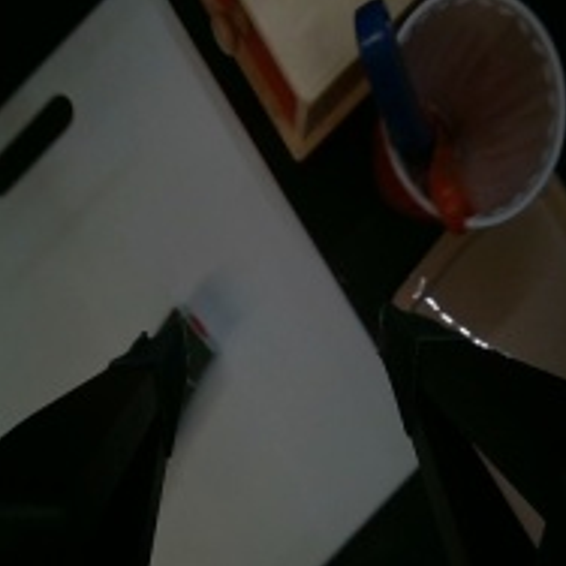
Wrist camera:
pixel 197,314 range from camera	35 cm
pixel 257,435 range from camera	34 cm
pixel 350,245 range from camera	35 cm
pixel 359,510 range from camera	34 cm
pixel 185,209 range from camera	35 cm
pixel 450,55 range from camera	30 cm
